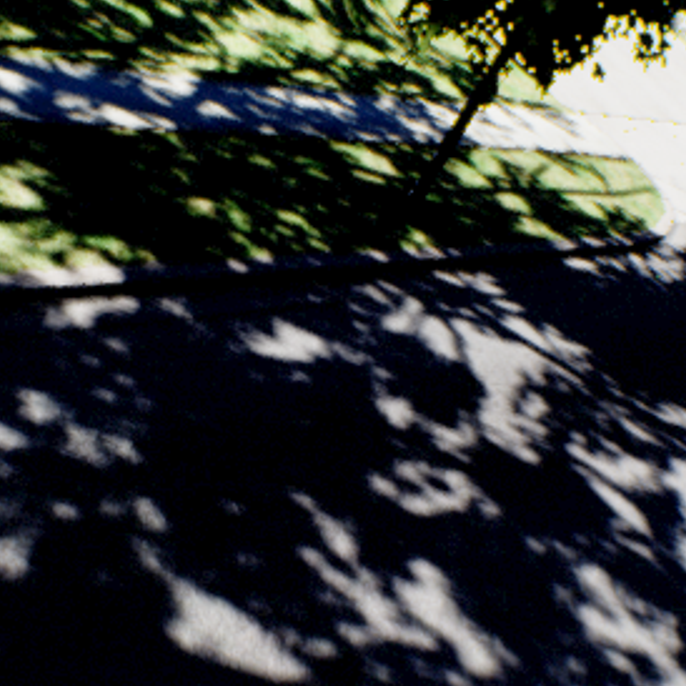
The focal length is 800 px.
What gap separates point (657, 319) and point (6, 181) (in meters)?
7.56

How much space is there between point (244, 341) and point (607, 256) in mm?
6306

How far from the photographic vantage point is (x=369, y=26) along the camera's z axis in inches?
538

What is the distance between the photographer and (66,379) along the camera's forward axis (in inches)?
201

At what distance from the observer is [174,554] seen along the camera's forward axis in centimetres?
452

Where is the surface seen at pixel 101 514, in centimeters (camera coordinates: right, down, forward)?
(-143, 100, 448)

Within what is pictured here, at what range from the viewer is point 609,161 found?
536 inches

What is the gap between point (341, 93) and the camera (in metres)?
10.7

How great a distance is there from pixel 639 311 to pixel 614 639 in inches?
205

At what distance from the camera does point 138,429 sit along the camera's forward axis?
509cm

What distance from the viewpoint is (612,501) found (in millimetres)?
6952

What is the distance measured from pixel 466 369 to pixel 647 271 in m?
4.78

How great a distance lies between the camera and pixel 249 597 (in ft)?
15.0

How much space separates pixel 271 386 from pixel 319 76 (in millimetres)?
6462

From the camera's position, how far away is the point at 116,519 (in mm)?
4504

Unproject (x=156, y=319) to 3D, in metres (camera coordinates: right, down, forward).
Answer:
(-1.45, -0.18, 5.97)

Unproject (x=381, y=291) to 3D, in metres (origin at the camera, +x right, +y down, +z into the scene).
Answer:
(0.31, -0.47, 7.78)

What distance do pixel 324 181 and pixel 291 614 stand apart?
521cm
